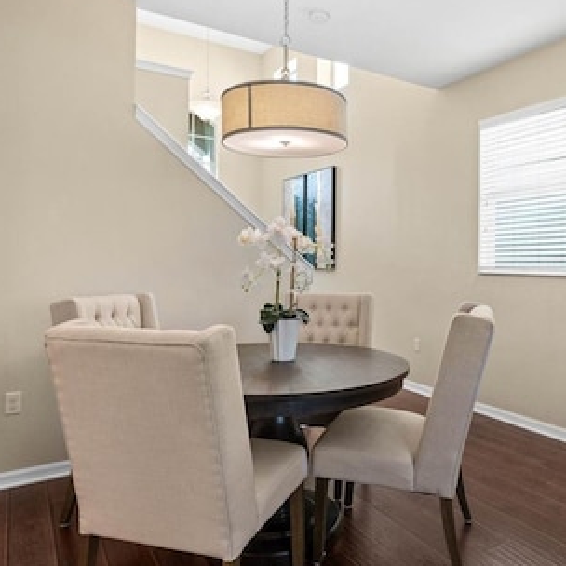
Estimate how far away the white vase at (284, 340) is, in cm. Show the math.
Edges: (288, 318), (280, 362)
Real size ≈ 20.8 cm
Apparent size = √((288 - 280)² + (362 - 318)²) = 45 px
Focal length ≈ 530 px
Depth = focal length · real size / apparent size = 530 · 20.8 / 45 = 245.0 cm
